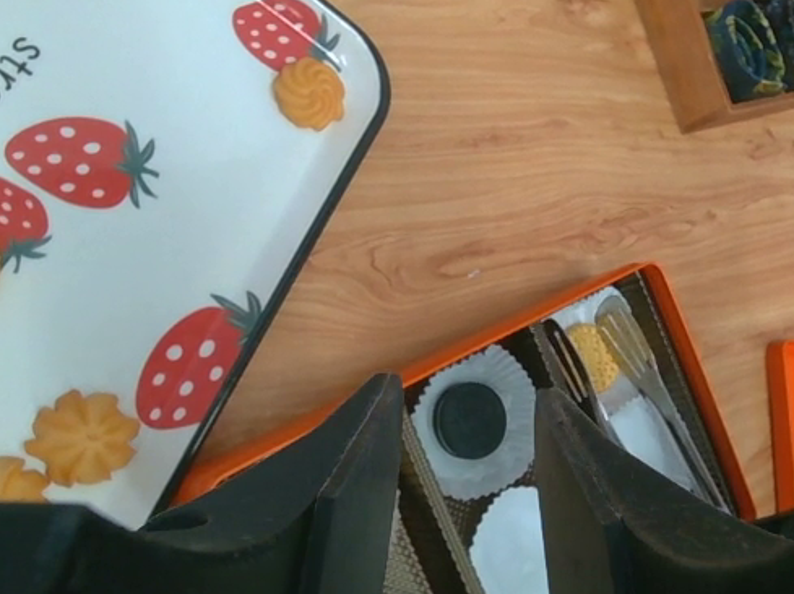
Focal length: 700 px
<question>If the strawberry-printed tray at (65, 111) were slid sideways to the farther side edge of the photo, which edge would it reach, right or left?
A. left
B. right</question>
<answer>B.</answer>
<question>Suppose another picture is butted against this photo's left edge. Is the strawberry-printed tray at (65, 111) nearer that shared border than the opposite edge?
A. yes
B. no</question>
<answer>A.</answer>
